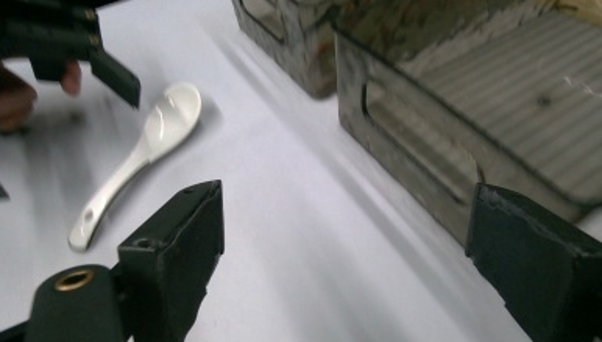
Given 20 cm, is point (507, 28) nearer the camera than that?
no
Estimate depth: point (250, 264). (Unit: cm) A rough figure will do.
19 cm
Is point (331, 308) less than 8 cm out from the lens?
no
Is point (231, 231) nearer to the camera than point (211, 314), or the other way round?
point (211, 314)
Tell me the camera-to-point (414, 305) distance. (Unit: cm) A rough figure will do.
16 cm
